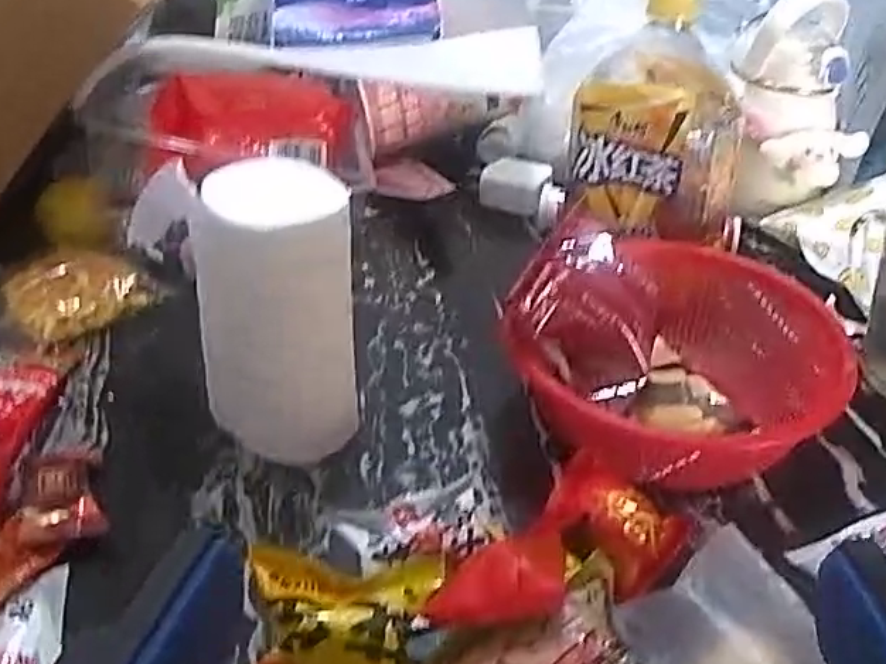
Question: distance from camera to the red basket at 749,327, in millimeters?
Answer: approximately 487 mm

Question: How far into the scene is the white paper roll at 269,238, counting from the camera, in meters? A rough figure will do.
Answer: approximately 0.35 m

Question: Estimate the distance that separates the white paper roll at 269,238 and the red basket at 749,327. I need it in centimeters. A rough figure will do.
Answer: approximately 28 cm

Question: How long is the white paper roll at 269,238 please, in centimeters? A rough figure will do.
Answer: approximately 14 cm

